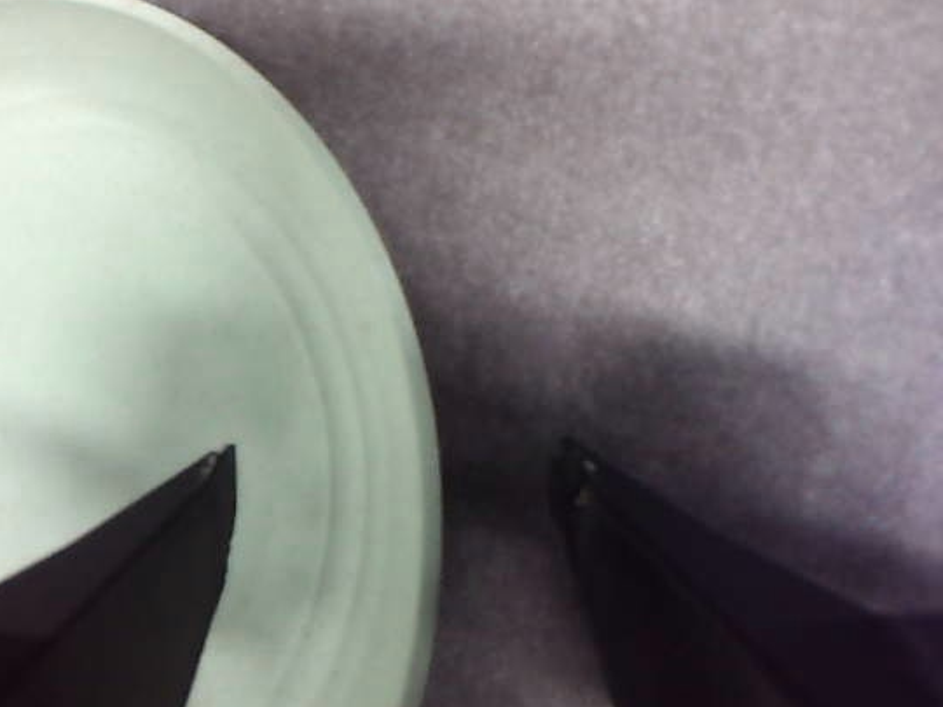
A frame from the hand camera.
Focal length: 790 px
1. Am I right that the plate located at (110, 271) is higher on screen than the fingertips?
Yes
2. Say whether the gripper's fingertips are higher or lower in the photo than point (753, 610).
Higher
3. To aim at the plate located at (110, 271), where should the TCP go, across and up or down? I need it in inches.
Left: 2.4 in; up: 0.8 in
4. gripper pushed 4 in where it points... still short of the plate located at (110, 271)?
No
